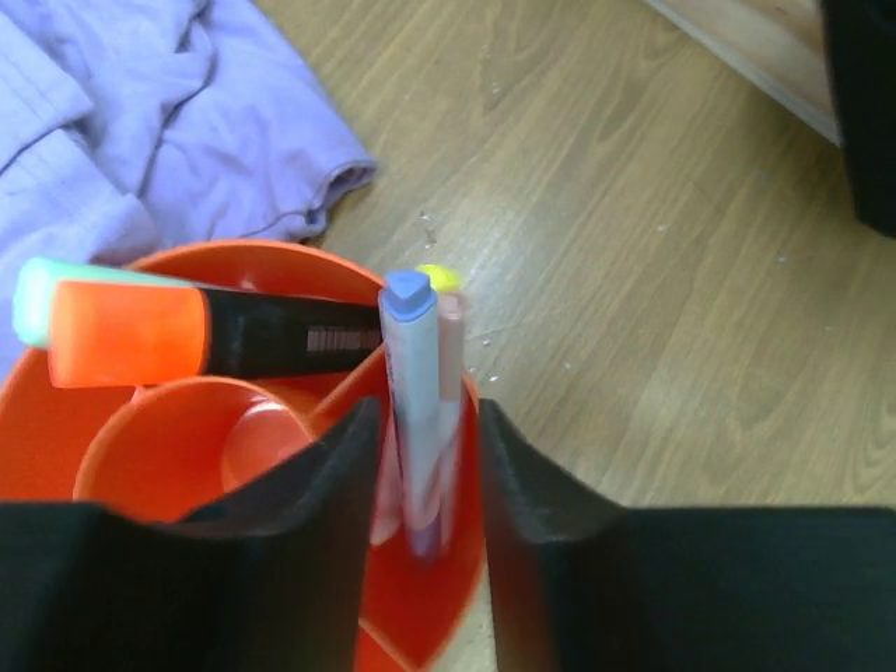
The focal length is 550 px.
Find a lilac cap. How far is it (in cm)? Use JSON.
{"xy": [409, 294], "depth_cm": 12.2}
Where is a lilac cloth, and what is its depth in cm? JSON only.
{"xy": [165, 122], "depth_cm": 24.1}
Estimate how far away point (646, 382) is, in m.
0.274
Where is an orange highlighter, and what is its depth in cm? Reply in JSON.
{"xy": [116, 335], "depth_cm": 12.9}
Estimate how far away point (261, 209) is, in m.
0.243
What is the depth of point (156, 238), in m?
0.214
